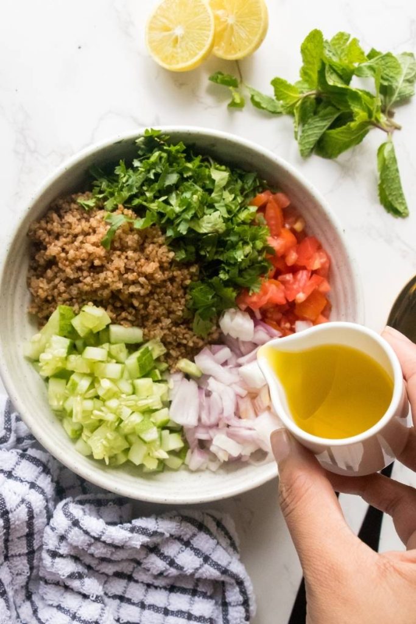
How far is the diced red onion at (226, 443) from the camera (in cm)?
64.9
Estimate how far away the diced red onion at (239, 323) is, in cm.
64.9
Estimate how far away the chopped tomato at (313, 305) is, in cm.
65.9
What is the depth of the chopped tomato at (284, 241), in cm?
65.5
